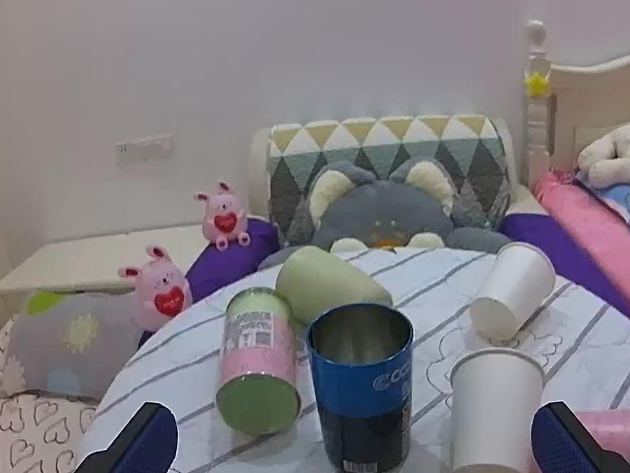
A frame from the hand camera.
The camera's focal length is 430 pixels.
Q: Would a 1 inch slot accommodate the pink-green can at pixel x=257, y=397 widthwise? (Y/N)
A: N
Q: How far is the white paper cup at pixel x=498, y=385 away from the pink-green can at pixel x=257, y=397? No need to be exact.
A: 7 inches
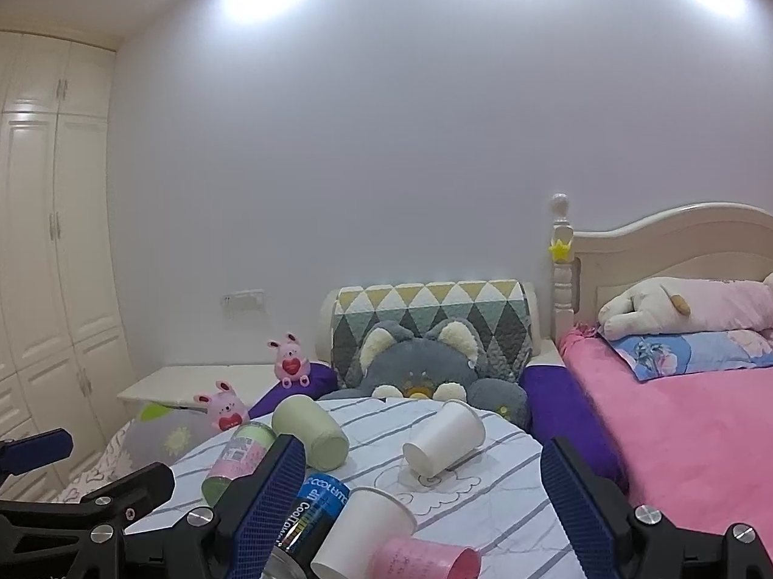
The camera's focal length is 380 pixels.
Q: Would a 4 inches slot accommodate the white paper cup at pixel x=456, y=430 widthwise? (Y/N)
A: Y
Q: How far is the white paper cup at pixel x=456, y=430 away from the pink cup at pixel x=429, y=576? No need to be exact.
A: 9 inches
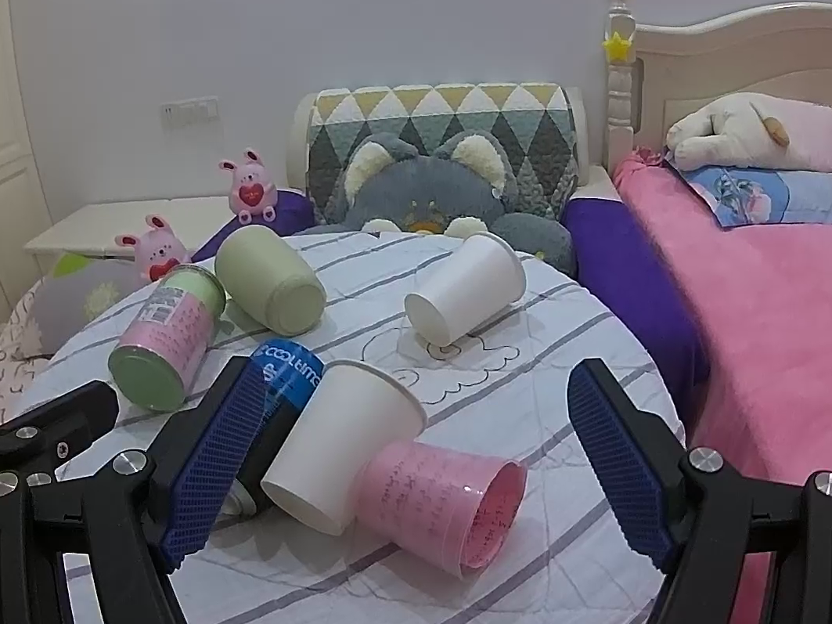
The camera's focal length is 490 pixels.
Q: How far is the white paper cup at pixel x=481, y=277 away from the pink cup at pixel x=446, y=503? No need to be exact.
A: 8 inches
